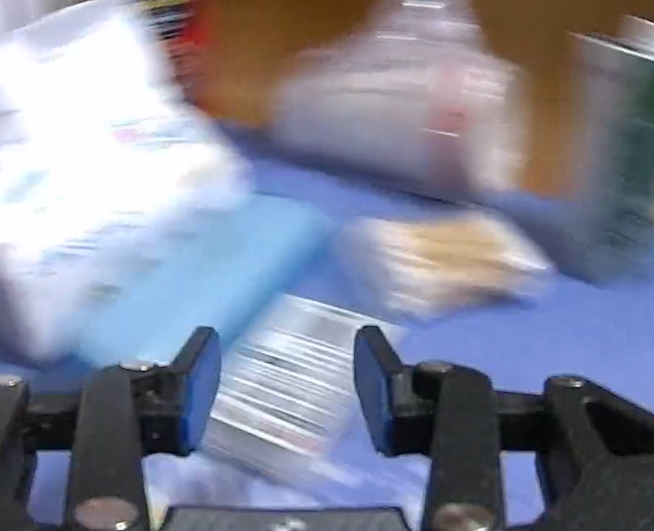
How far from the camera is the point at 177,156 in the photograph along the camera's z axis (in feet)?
0.94

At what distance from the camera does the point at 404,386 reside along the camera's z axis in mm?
107

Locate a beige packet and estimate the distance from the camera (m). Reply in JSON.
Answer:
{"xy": [445, 261], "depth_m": 0.271}

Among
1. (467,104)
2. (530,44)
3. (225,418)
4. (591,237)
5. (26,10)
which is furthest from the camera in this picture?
(26,10)

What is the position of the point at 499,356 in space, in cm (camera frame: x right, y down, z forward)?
(7.1, 3.8, 24.3)

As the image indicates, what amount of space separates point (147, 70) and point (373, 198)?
15.1 centimetres

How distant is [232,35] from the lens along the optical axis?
510mm

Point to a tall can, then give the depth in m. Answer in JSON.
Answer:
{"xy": [641, 148], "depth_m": 0.256}

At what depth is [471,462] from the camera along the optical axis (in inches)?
2.91

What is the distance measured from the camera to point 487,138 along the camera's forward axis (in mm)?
343

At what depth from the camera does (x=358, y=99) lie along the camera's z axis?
0.36m

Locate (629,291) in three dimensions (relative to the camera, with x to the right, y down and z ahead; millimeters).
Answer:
(152, 16, 278)

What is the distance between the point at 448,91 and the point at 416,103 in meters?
0.02

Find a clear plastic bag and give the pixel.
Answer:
(404,89)

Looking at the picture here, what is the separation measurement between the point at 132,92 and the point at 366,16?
0.753 ft

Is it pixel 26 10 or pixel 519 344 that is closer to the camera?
pixel 519 344

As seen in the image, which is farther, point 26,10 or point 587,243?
point 26,10

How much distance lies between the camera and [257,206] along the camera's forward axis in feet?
0.94

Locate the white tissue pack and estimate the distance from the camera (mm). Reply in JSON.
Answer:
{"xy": [72, 180], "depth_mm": 249}

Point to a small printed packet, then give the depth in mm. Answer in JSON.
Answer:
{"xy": [282, 390], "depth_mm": 215}

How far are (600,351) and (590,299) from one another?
39 millimetres

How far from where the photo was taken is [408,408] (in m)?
0.10
